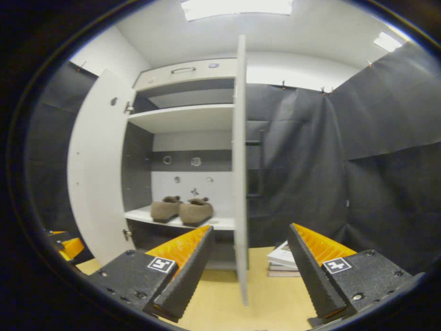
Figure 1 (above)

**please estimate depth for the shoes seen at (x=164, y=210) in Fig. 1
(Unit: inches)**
About 18.2 inches.

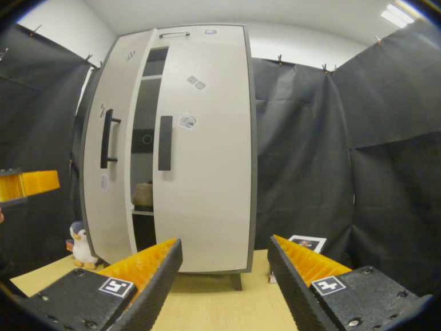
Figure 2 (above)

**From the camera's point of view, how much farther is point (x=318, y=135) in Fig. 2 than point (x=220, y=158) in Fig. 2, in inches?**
About 23.9 inches.

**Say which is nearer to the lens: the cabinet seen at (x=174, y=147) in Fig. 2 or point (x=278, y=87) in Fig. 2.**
The cabinet seen at (x=174, y=147) in Fig. 2.

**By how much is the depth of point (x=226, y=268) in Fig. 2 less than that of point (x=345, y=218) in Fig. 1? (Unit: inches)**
13.6 inches.

